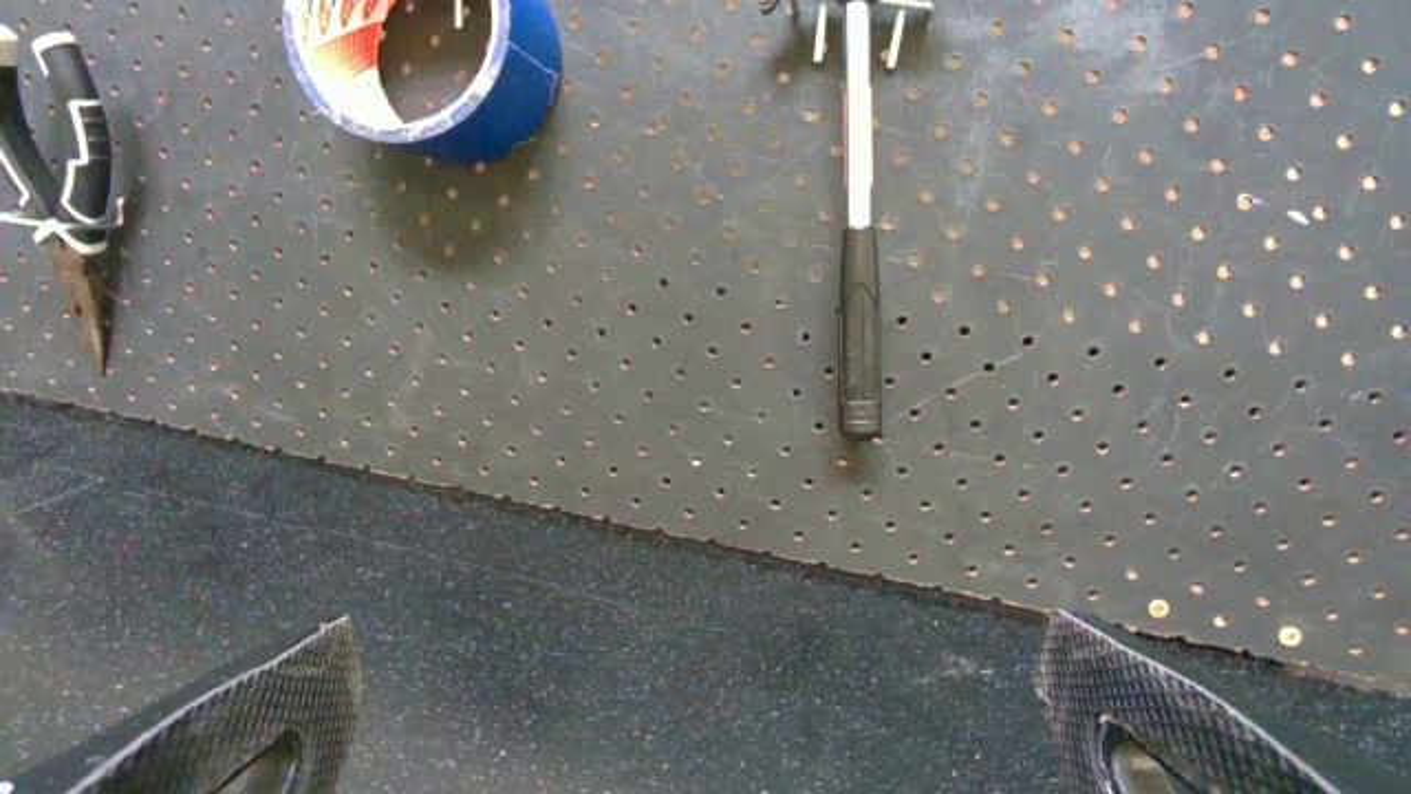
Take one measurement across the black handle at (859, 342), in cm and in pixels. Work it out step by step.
Actual size ≈ 8.7 cm
Opposite edges: (859, 230), (859, 440)
Size in the image = 440 - 230 = 210 px
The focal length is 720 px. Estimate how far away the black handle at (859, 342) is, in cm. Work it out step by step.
Distance from the camera = focal length × actual size / size in the image = 720 × 8.7 / 210 = 29.8 cm
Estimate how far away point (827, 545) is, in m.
0.330
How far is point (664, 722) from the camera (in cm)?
25.9
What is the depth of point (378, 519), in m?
0.342
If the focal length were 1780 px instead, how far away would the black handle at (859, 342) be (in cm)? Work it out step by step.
Distance from the camera = focal length × actual size / size in the image = 1780 × 8.7 / 210 = 73.7 cm
